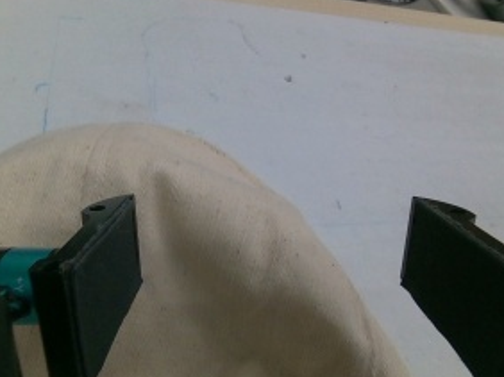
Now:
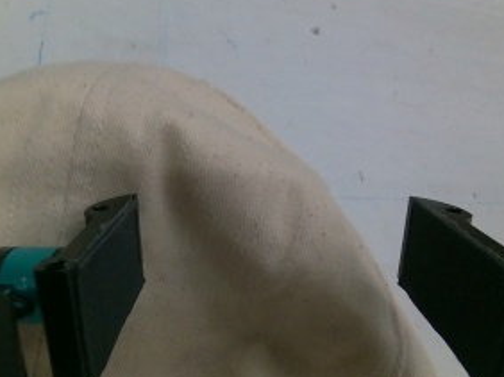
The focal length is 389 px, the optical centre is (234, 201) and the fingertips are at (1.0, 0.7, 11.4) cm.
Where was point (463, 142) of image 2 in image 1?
[431, 166]
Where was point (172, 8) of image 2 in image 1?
[158, 70]
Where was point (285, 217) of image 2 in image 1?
[263, 243]
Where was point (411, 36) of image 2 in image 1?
[376, 76]
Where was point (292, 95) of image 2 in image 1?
[270, 138]
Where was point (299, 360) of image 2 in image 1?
[288, 371]
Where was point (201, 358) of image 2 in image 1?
out of view
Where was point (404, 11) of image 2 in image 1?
[368, 54]
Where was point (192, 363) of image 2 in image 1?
out of view
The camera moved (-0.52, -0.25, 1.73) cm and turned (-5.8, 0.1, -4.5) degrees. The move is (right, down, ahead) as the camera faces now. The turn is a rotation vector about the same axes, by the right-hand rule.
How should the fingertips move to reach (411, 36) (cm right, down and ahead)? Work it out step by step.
In image 1: (376, 76)
Lens distortion: small
Without the rotation = (376, 76) rotated by (5.8, -0.1, 4.5) degrees = (392, 43)
Disparity in x = 392 - 411 = -19 px
Pixels from centre = 392 - 234 = 158 px
Depth = (focal length × move right - pixels from centre × move ahead) / disparity = (389 × (-0.52) - 158 × 1.73) / (-19) = (-202.28 - 273.34) / (-19) = -475.62 / (-19) = 25.0 cm
Right of the camera ≈ 11.5 cm
Down from the camera ≈ -10.7 cm
From the fingertips = (right, down, depth) - fingertips = (11.5, -10.7, 25.0) - (1.0, 0.7, 11.4) = (10.5, -11.4, 13.6) cm
Between the fingers? no
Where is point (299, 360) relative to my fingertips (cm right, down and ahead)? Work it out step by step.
In image 1: (288, 371)
Lens distortion: small
Without the rotation = (288, 371) rotated by (5.8, -0.1, 4.5) degrees = (274, 329)
Disparity in y = 329 - 360 = -31 px
Pixels from centre = 329 - 201 = 128 px
Depth = (focal length × move down - pixels from centre × move ahead) / disparity = (389 × (-0.25) - 128 × 1.73) / (-31) = (-97.25 - 221.44) / (-31) = -318.69 / (-31) = 10.3 cm
Right of the camera = (x - centre x) × depth / focal length = (299 - 234) × 10.3 / 389 = 1.7 cm
Down from the camera = (y - centre y) × depth / focal length = (360 - 201) × 10.3 / 389 = 4.2 cm
From the fingertips = (right, down, depth) - fingertips = (1.7, 4.2, 10.3) - (1.0, 0.7, 11.4) = (0.7, 3.5, -1.1) cm
Between the fingers? no
